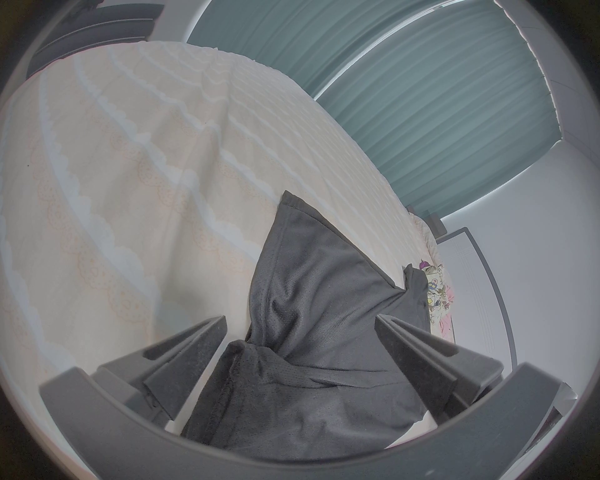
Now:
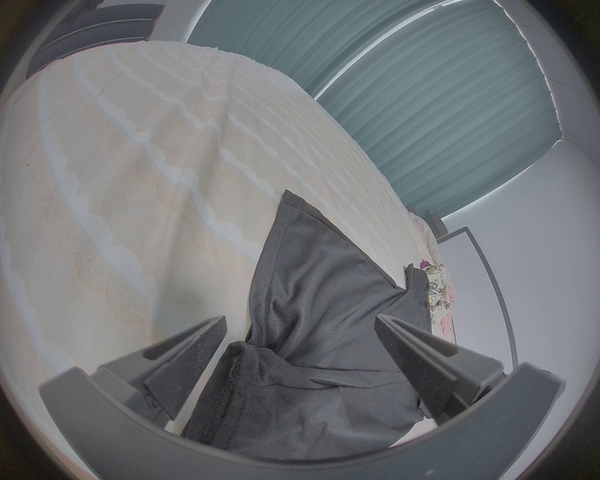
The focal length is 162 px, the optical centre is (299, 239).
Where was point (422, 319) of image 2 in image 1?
[421, 319]
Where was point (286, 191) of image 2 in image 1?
[285, 192]
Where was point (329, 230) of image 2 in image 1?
[328, 231]
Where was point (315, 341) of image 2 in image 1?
[314, 340]
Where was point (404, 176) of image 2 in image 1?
[403, 177]
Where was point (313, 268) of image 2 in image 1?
[312, 268]
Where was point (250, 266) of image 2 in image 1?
[250, 266]
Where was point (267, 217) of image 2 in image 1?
[267, 218]
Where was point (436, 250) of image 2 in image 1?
[436, 251]
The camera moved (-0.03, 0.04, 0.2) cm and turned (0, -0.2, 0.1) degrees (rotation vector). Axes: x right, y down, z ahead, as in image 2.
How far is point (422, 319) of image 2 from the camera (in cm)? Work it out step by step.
Same point in image 1: (421, 319)
Lens distortion: too large to triangulate
Depth by eye ≈ 36.2 cm
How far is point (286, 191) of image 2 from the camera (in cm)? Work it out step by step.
Same point in image 1: (285, 192)
Lens distortion: small
With the camera's turn undone = (285, 192) rotated by (0, 0.2, -0.1) degrees = (285, 192)
Disparity in x = 285 − 286 = -1 px, too small to triangulate
Depth by eye ≈ 20.2 cm
